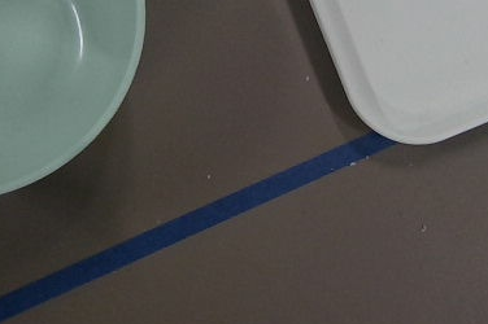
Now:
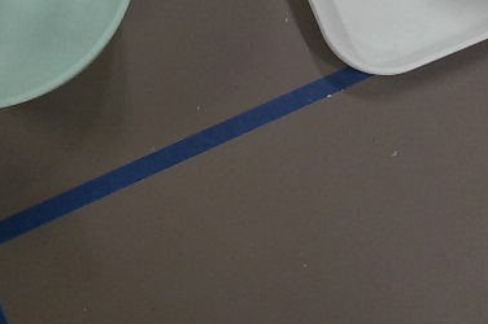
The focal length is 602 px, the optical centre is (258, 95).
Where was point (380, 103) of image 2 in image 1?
[409, 172]
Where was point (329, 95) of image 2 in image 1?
[352, 162]
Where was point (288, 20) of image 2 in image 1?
[310, 78]
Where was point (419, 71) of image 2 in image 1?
[453, 137]
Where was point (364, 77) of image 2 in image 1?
[391, 144]
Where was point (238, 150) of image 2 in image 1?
[251, 224]
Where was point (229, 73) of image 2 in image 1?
[243, 137]
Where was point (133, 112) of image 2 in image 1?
[137, 180]
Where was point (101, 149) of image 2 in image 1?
[102, 222]
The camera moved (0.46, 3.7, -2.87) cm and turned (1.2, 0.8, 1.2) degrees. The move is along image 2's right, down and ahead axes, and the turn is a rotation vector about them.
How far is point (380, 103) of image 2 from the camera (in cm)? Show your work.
In image 1: (409, 172)
Lens distortion: small
With the camera's turn undone = (409, 172) rotated by (-1.2, -0.8, -1.2) degrees = (402, 181)
Shift in y = 181 - 103 = 78 px
Pixels from centre = 181 - 95 = 86 px
Depth = (focal length * move down - pixels from centre * move ahead) / shift = (602 * 3.7 - 86 * (-2.87)) / 78 = (2227.4 - (-246.82)) / 78 = 2474.22 / 78 = 31.7 cm
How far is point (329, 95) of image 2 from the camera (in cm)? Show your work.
In image 1: (352, 162)
Lens distortion: small
With the camera's turn undone = (352, 162) rotated by (-1.2, -0.8, -1.2) degrees = (345, 173)
Shift in y = 173 - 95 = 78 px
Pixels from centre = 173 - 95 = 78 px
Depth = (focal length * move down - pixels from centre * move ahead) / shift = (602 * 3.7 - 78 * (-2.87)) / 78 = (2227.4 - (-223.86)) / 78 = 2451.26 / 78 = 31.4 cm
